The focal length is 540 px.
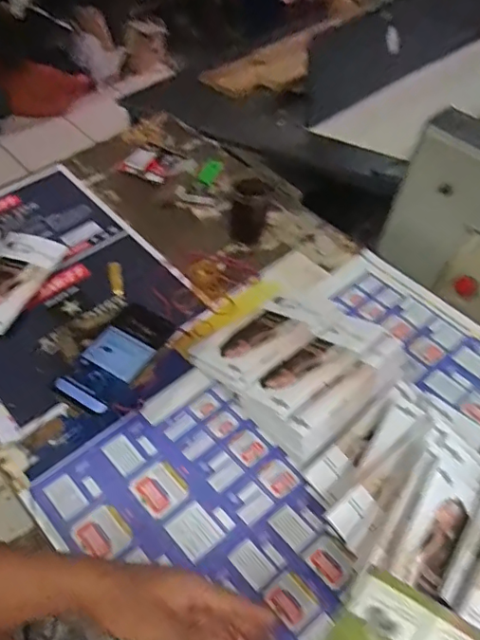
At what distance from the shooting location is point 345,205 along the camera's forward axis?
1787mm

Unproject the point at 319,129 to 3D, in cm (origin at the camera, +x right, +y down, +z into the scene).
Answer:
(15.7, -38.7, 116.8)

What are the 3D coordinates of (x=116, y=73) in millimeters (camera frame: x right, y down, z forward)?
(-525, -1026, 2299)

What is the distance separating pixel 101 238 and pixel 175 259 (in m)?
0.118

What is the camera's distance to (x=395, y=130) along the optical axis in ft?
3.835

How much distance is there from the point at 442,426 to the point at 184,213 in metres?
0.484

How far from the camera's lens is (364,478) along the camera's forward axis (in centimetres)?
57.5

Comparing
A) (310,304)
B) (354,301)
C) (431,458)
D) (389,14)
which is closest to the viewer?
(431,458)

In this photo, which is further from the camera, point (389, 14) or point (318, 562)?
point (389, 14)

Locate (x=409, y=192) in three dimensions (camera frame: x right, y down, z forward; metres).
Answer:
(0.235, -0.177, 0.811)

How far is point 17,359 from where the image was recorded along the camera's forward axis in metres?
0.674

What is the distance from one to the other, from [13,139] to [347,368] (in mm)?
2259

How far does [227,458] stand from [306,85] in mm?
896

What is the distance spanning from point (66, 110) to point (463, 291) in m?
2.130

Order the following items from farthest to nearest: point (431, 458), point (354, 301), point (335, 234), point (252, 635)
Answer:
point (335, 234), point (354, 301), point (431, 458), point (252, 635)

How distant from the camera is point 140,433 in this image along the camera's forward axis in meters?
0.627

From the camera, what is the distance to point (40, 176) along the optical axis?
2.978 feet

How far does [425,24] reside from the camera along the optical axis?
1.270m

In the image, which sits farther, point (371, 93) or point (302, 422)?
point (371, 93)

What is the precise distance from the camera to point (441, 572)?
522 mm

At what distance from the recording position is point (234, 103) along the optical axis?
1.324 m

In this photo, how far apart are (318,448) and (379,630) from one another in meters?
0.251

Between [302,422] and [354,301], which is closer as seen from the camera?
[302,422]
